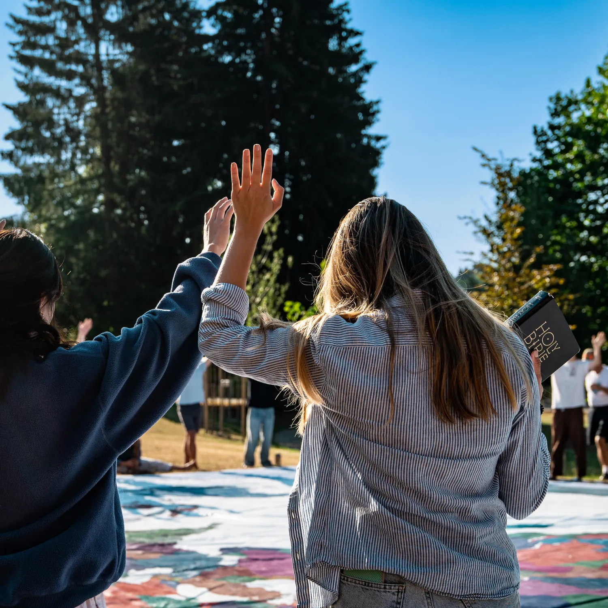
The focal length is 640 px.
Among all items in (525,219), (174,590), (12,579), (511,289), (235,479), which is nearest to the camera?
(12,579)

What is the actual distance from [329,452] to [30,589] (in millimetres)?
742

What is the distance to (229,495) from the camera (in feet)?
20.5

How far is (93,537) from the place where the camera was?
1541 millimetres

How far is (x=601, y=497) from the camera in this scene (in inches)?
255

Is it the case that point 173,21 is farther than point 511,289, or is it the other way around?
point 173,21

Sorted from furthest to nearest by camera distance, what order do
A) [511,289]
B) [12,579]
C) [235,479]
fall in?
1. [511,289]
2. [235,479]
3. [12,579]

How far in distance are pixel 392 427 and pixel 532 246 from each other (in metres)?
20.5

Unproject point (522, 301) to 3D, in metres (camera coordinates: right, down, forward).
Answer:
(4.56, -0.05, 13.37)

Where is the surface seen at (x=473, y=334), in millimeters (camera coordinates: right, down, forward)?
(381, 69, 1443)

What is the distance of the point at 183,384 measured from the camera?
174cm

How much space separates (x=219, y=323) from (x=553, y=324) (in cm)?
101

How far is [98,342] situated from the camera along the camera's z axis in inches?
63.2

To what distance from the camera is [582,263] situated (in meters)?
22.2

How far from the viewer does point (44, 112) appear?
78.9ft

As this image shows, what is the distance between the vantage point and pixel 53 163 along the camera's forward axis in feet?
80.3

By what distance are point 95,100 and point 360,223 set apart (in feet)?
82.3

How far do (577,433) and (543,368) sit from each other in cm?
811

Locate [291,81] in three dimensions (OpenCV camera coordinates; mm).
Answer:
(-416, -7486, 21531)

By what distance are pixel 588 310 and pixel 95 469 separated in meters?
21.8

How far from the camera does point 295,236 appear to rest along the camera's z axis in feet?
71.7

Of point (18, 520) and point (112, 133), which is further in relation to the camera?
point (112, 133)

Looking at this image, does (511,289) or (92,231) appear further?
(92,231)
